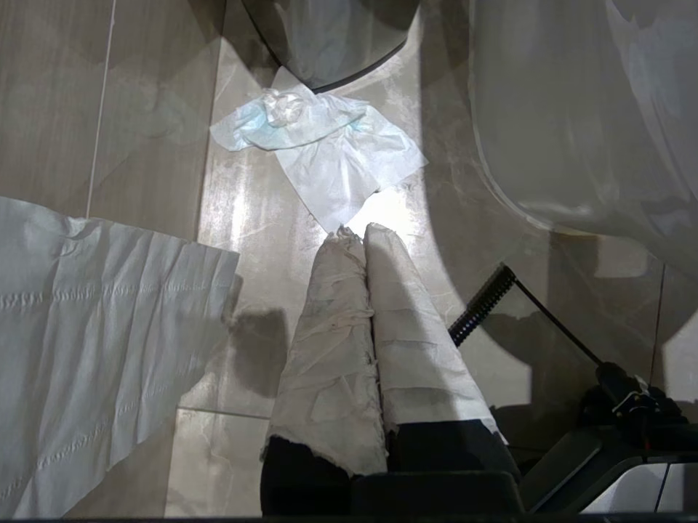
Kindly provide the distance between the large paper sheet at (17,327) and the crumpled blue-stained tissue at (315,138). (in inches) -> The segment joining the large paper sheet at (17,327) and the crumpled blue-stained tissue at (315,138) has a length of 21.0 in.
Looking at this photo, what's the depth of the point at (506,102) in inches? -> The point at (506,102) lies at roughly 21.2 in from the camera.
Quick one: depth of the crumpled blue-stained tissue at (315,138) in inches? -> The range from the camera to the crumpled blue-stained tissue at (315,138) is 24.1 in.
